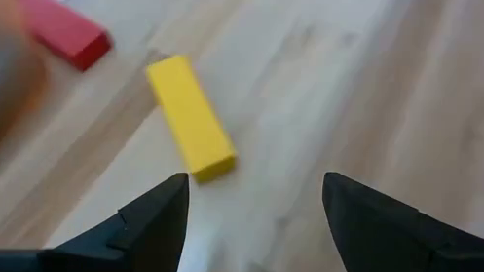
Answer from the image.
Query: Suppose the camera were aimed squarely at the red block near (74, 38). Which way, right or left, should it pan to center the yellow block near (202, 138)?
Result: right
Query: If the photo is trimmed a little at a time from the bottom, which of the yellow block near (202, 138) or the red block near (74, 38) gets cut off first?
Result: the yellow block
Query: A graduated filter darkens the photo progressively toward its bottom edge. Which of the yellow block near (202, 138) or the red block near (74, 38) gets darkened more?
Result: the yellow block
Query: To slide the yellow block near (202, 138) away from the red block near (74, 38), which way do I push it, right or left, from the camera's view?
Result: right
